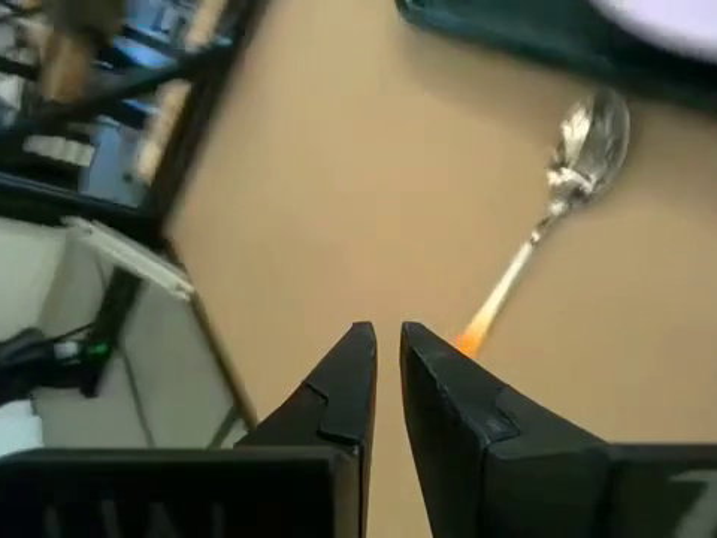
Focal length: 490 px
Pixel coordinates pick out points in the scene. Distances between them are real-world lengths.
Operator: The spot at (666, 201) and the spot at (284, 383): distance?
Robot: ~0.306 m.
Operator: Which is farther away in this picture, the spot at (197, 245) or the spot at (284, 383)?
Robot: The spot at (197, 245).
Operator: How far back from the lens is the spot at (226, 371)?
Robot: ~0.482 m.
Operator: From the camera, how far is the spot at (666, 201)?
Robot: ~0.222 m.
Operator: Depth reading at the spot at (495, 136)?
Robot: ~0.292 m.
Operator: What is the distance between the camera and the spot at (230, 193)?
Robot: ~0.522 m.
Operator: Length of the straight line joining the spot at (495, 136) and the spot at (230, 193)?
Robot: ~0.317 m.
Operator: Tell me if the spot at (182, 142) is nearer to the camera than 0.8 m. (yes/no)
Robot: Yes.
